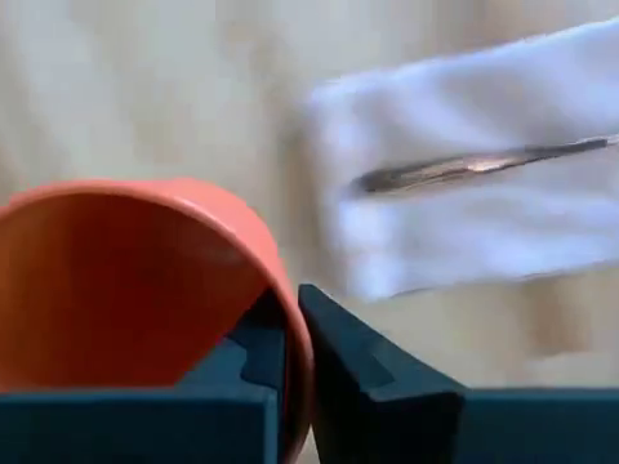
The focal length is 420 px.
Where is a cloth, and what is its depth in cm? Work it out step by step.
Position in the image: (553, 217)
Edges: (481, 52), (529, 275)
Span in the image = √((529 − 481)² + (275 − 52)²) = 228 px
Physical span ≈ 12.0 cm
Depth = focal length × physical span ÷ span in the image = 420 × 12.0 ÷ 228 = 22.1 cm
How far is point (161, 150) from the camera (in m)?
0.245
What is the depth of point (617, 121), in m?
0.203
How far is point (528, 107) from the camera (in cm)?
20.8
